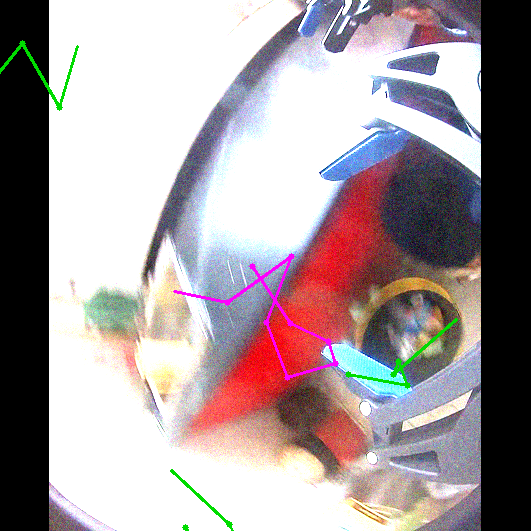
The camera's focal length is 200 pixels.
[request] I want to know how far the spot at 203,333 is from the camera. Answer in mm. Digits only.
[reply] 322
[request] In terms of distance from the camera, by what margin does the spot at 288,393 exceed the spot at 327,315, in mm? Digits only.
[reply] 365
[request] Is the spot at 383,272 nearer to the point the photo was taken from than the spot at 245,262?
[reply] no
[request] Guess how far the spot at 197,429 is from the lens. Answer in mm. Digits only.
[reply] 584
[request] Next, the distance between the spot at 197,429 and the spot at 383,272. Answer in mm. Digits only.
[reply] 914
